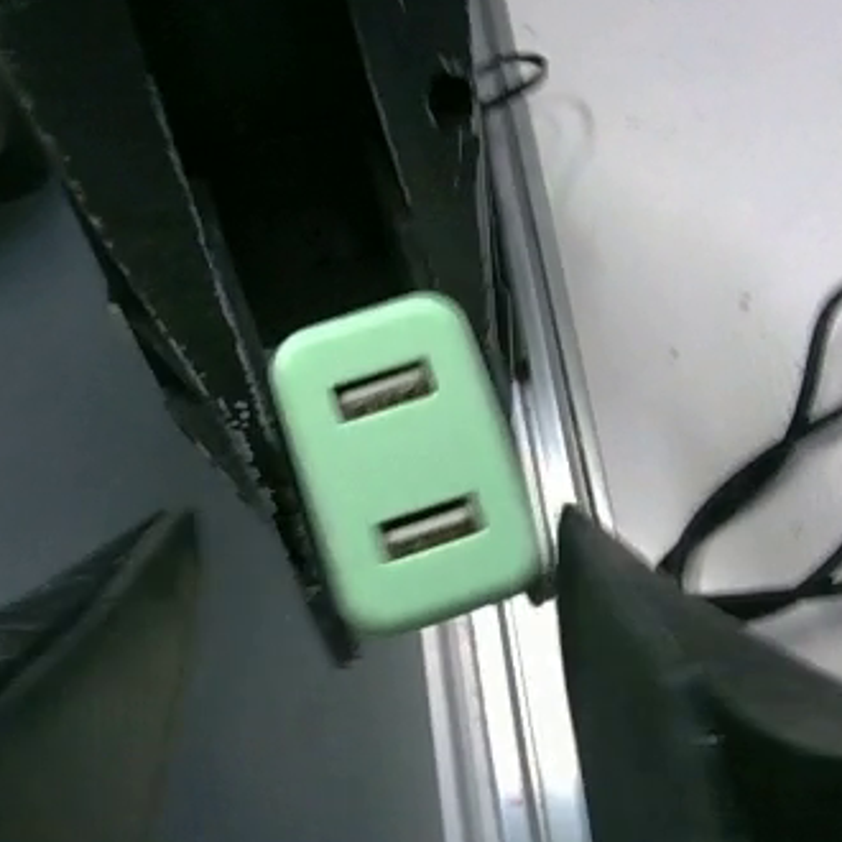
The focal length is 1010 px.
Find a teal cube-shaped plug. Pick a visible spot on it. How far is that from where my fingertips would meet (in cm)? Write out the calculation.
Where the fingertips would meet: pixel (372, 530), depth ≈ 14.9 cm
Teal cube-shaped plug: pixel (384, 396), depth ≈ 11.9 cm
Ahead = object depth - fingertip depth = 11.9 - 14.9 = -3.0 cm
Right of the fingertips ≈ 0.2 cm
Down from the fingertips ≈ -1.9 cm
Distance = √(ahead² + right² + down²) = √((-3.0)² + 0.2² + (-1.9)²) = 3.6 cm
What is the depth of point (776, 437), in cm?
44.3
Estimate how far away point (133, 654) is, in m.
0.114
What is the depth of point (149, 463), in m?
0.615
